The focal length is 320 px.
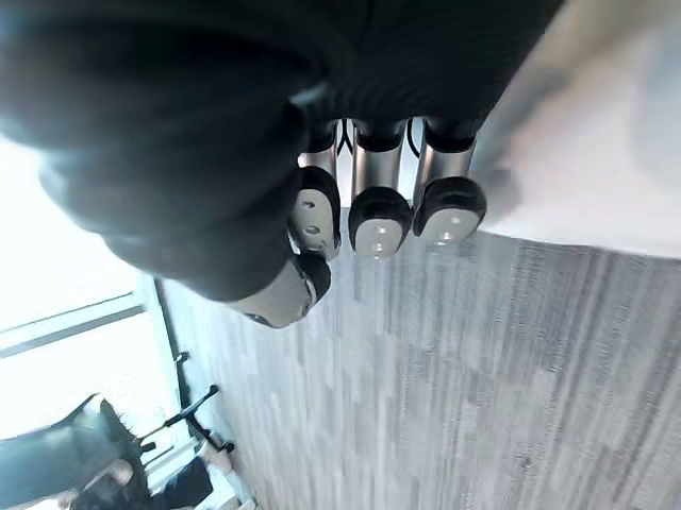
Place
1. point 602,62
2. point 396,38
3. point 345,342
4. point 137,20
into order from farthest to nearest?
1. point 345,342
2. point 602,62
3. point 396,38
4. point 137,20

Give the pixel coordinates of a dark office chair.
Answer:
(59, 455)

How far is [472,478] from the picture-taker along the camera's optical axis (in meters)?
0.759

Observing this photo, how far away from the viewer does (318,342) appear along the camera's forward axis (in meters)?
1.013

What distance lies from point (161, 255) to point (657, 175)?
158 millimetres

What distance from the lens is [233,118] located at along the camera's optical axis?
5.3 centimetres

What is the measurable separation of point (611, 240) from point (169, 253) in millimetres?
166

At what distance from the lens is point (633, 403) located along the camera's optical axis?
19.05 inches

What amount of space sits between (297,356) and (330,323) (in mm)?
255

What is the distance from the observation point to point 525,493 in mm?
670

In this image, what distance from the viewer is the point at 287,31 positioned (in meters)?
0.049

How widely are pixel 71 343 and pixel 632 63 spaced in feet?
8.150

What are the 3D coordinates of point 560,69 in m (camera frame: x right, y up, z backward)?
(0.085, 0.073, -0.118)

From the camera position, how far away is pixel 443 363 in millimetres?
724

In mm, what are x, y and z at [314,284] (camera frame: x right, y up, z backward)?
(-7, -7, -133)

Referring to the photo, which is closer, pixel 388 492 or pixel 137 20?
pixel 137 20

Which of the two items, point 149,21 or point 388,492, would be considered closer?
point 149,21

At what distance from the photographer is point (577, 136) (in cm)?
12.3
